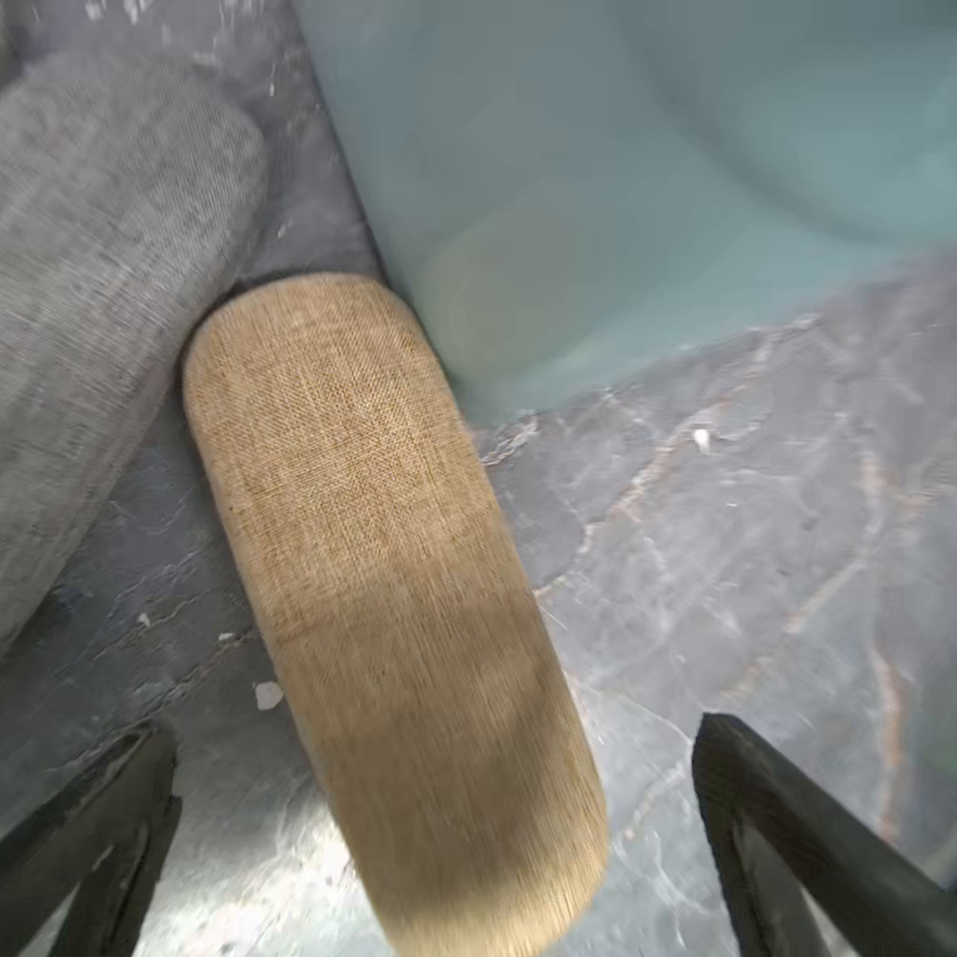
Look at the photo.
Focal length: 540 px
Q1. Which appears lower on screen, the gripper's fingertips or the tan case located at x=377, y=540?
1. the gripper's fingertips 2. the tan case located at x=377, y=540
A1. 1. the gripper's fingertips

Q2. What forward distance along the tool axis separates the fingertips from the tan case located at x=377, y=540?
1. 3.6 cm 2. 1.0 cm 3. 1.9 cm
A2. 1. 3.6 cm

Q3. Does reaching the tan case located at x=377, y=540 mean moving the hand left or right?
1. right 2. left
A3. 2. left

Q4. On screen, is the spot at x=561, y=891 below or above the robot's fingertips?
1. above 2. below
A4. 2. below

